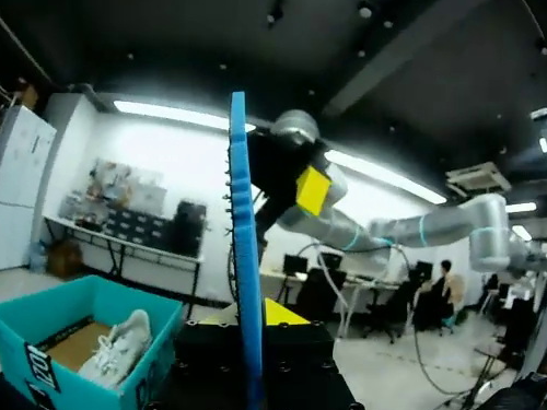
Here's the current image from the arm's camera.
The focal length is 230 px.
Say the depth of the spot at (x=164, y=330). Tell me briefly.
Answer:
0.36 m.
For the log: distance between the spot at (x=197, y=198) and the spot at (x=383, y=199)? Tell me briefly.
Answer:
Estimated: 3.03 m.
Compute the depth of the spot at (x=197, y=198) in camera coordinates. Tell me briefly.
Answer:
Roughly 2.97 m from the viewpoint.
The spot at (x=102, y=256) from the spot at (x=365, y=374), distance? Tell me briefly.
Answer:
Around 3.56 m.
